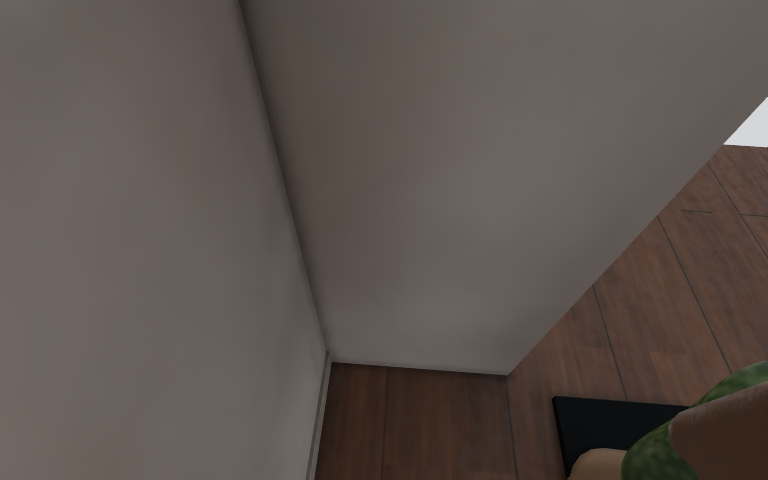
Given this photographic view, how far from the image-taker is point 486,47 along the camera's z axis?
0.421m

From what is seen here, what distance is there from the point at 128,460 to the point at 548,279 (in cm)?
73.7

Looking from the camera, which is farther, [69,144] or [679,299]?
[679,299]

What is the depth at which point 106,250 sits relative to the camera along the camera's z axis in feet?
0.780

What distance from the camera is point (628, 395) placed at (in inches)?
49.30

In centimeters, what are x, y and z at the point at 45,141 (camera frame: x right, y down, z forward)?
(-16.9, -4.9, 19.1)

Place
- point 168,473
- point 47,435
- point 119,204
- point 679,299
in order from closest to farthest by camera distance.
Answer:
1. point 47,435
2. point 119,204
3. point 168,473
4. point 679,299

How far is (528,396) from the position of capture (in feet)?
4.070

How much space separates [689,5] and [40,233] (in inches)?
21.81

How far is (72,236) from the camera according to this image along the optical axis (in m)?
0.211

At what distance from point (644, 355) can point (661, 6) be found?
4.301 ft

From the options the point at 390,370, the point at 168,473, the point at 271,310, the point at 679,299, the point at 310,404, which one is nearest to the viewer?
the point at 168,473

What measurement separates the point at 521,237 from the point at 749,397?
38.6 centimetres

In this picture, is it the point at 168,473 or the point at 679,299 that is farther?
the point at 679,299

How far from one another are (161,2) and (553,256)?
68.7 centimetres

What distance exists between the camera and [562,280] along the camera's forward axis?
0.788 meters

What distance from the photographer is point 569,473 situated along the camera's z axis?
1.091 metres

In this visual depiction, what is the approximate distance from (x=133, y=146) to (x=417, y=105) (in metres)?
0.328

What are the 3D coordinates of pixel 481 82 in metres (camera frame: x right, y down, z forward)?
(0.115, -0.186, 0.454)

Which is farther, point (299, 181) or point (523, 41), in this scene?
point (299, 181)

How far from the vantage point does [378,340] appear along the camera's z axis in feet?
3.643

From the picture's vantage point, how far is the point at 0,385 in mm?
177

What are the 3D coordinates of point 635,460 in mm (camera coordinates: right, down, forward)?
(490, 430, 747)
